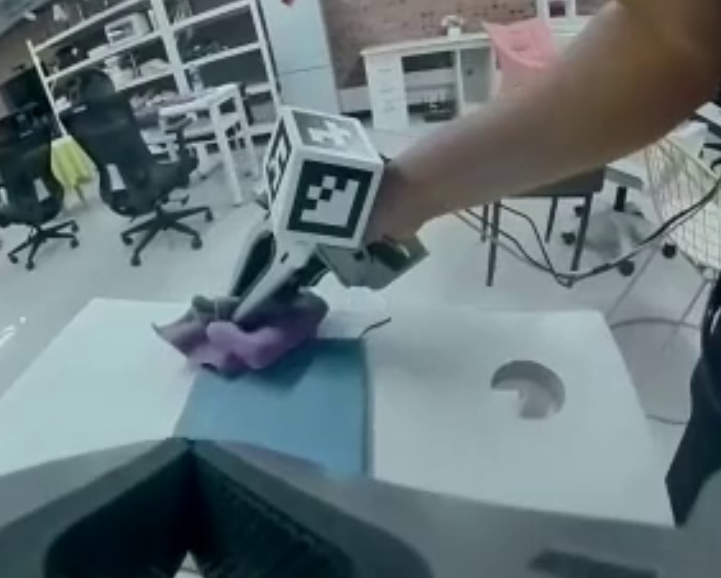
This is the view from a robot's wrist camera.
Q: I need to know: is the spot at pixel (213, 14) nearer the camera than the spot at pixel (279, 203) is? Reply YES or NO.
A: NO
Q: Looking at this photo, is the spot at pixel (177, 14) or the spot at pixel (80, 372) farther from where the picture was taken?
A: the spot at pixel (177, 14)
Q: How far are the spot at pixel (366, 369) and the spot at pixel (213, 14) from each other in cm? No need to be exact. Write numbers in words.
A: four hundred ten centimetres
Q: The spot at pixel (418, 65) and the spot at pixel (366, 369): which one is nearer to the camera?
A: the spot at pixel (366, 369)
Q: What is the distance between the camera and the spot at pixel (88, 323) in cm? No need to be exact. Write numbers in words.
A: forty centimetres
